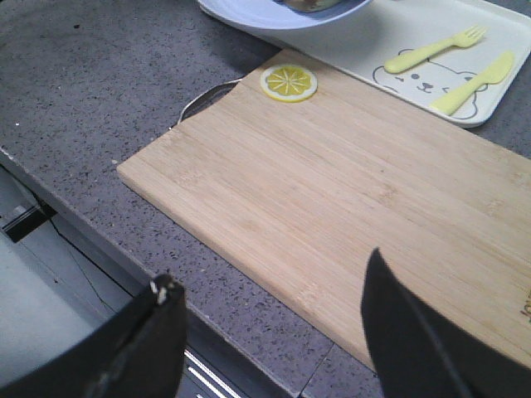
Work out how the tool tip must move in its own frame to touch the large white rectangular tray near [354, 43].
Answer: The fingertips need to go 4.1 inches to the right, 2.4 inches up and 16.8 inches forward.
